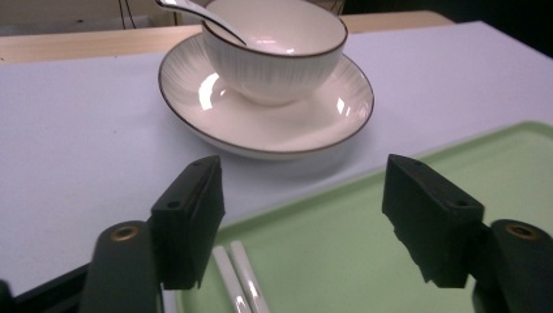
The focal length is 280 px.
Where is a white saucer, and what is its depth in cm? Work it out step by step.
Pixel: (291, 131)
Opposite edges: (159, 87), (370, 117)
Size in pixels = √((370 − 159)² + (117 − 87)²) = 213 px
Physical size ≈ 16.2 cm
Distance = focal length × physical size ÷ size in pixels = 280 × 16.2 ÷ 213 = 21.3 cm
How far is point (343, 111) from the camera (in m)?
0.251
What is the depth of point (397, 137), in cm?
25.8
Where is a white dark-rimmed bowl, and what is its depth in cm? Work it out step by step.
Pixel: (275, 71)
Opposite edges: (208, 52), (341, 52)
Size in pixels = 341 − 208 = 133 px
Physical size ≈ 9.6 cm
Distance = focal length × physical size ÷ size in pixels = 280 × 9.6 ÷ 133 = 20.2 cm
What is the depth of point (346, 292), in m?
0.155
